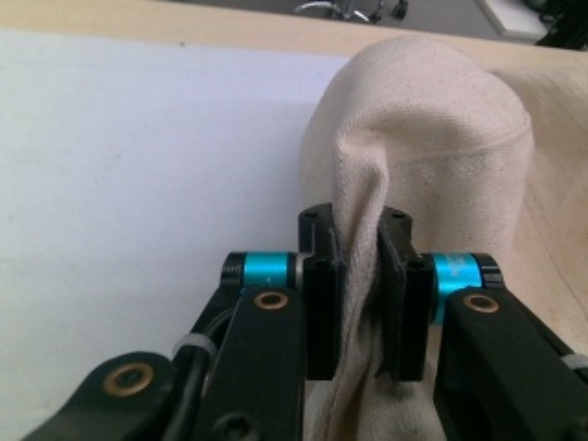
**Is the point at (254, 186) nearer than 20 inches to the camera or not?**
Yes

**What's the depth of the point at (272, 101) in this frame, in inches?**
9.7 inches

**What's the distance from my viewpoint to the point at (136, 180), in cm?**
19.6 centimeters

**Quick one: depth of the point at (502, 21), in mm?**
1711 millimeters

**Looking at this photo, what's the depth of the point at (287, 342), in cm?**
6.2 centimeters

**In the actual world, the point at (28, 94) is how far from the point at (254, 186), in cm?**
12.4 centimeters

